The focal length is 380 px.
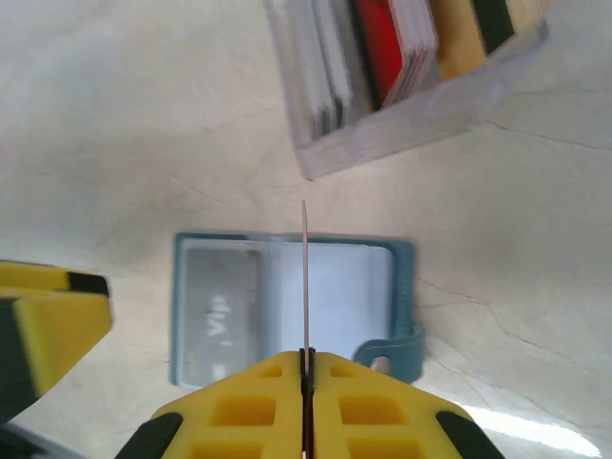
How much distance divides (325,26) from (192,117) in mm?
134

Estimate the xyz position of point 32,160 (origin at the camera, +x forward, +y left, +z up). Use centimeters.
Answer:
(34.0, 24.5, 6.5)

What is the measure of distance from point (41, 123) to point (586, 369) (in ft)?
1.40

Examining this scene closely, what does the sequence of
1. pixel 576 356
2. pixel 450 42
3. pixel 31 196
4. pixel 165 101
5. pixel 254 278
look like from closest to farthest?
1. pixel 450 42
2. pixel 576 356
3. pixel 254 278
4. pixel 165 101
5. pixel 31 196

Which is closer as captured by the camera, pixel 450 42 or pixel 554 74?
pixel 450 42

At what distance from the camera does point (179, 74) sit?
0.26 meters

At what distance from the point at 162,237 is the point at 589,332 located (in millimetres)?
251

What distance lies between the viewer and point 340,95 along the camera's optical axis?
15.2 cm

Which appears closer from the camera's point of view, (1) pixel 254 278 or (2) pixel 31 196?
(1) pixel 254 278

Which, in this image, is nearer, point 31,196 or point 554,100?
point 554,100

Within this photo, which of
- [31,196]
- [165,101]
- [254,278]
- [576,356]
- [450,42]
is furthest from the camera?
[31,196]

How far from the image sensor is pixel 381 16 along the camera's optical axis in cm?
14.5

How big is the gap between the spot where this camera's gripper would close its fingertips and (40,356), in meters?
0.10

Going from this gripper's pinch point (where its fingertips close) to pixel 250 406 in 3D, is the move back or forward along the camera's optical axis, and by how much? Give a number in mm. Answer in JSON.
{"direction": "back", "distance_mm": 22}

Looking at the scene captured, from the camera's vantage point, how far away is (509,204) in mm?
174

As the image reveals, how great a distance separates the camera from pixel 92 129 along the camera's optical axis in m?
0.30

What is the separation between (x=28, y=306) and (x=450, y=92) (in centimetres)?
17.7

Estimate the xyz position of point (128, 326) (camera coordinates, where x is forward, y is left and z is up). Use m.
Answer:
(0.282, 0.130, -0.072)

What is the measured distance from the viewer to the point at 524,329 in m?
0.17

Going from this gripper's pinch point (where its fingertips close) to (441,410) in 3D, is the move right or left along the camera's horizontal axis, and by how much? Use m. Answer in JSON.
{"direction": "right", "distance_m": 0.022}

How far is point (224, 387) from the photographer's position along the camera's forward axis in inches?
2.82

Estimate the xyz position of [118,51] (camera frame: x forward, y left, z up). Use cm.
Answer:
(29.3, 14.4, 14.2)

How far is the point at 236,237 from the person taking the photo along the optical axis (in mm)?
240

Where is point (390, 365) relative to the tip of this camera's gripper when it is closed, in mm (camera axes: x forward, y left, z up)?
(67, -36, -22)

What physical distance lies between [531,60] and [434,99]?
0.06 m

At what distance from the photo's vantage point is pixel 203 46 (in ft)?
0.84

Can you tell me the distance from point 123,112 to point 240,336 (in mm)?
195
